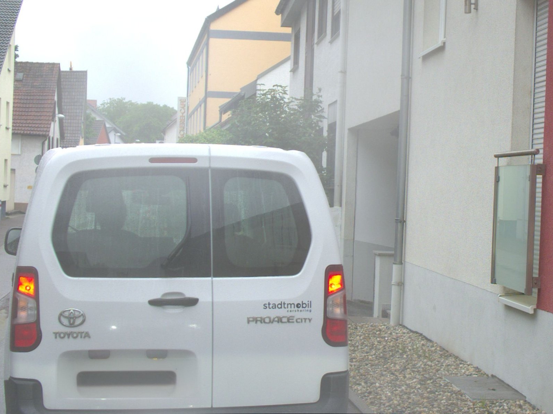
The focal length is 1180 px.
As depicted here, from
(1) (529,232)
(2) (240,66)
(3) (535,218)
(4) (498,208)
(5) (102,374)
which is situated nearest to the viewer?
(5) (102,374)

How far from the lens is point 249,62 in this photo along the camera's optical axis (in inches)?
2135

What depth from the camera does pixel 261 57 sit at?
54254 millimetres

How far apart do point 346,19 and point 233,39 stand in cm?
3227

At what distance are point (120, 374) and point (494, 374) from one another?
497 centimetres

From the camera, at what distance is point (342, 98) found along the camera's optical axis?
2176 cm

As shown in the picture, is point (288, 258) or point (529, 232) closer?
point (288, 258)

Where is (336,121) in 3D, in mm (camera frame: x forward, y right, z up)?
(22673, 1153, 1626)

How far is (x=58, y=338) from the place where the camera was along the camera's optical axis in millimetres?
5678

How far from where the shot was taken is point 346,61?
70.6ft

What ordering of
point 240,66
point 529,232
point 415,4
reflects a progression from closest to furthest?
1. point 529,232
2. point 415,4
3. point 240,66

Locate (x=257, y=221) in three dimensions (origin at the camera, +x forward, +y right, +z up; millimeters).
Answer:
(5879, -94, -73)

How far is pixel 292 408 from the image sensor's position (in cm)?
585

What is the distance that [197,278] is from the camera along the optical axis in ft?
18.9

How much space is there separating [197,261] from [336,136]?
16.9 meters

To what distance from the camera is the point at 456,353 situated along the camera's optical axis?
11.3 metres

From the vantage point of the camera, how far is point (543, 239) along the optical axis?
28.3 ft

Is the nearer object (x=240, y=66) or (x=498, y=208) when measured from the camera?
(x=498, y=208)

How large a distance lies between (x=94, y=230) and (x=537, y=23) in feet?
16.2

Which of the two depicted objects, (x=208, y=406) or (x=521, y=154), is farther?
(x=521, y=154)

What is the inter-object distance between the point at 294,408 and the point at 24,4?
5573 centimetres

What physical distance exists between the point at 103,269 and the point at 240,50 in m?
49.0

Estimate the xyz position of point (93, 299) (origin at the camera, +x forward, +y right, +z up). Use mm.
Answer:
(5722, -882, -444)
